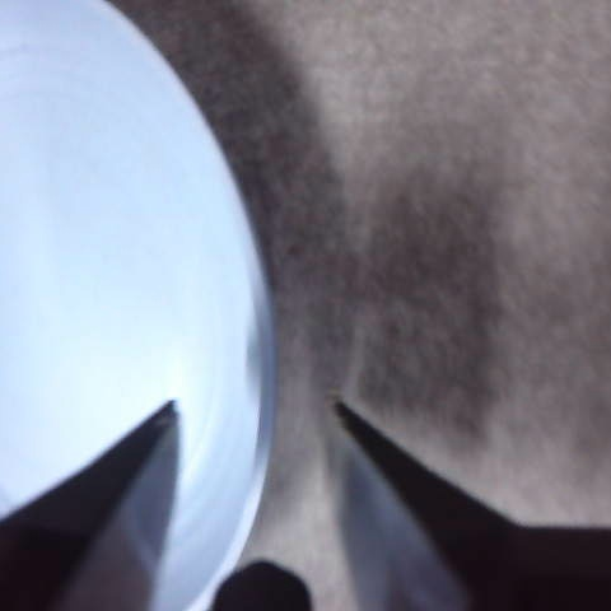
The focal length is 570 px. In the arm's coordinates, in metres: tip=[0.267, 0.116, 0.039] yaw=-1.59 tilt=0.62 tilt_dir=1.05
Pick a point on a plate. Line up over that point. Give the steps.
Plate: at (52, 273)
Spot straight below the gripper: (318, 409)
Gap right in the image ~ -0.086 m
Gap up in the image ~ 0.033 m
Image right, in the arm's axes = (cos(yaw), sin(yaw)) = (cos(-1.59), sin(-1.59)) = (-0.019, -1.000)
Image up, in the arm's axes = (-sin(yaw), cos(yaw)) = (1.000, -0.019)
Move = gap right * image right + gap up * image up = -0.086 * (-0.019, -1.000) + 0.033 * (1.000, -0.019) = (0.035, 0.085) m
Goal = tip + move = (0.267, 0.116) + (0.035, 0.085) = (0.302, 0.201) m
Distance to move = sqrt(0.035**2 + 0.085**2) = 0.092 m
Already lined up (within 0.02 m)? 0.092 >= 0.02, so no
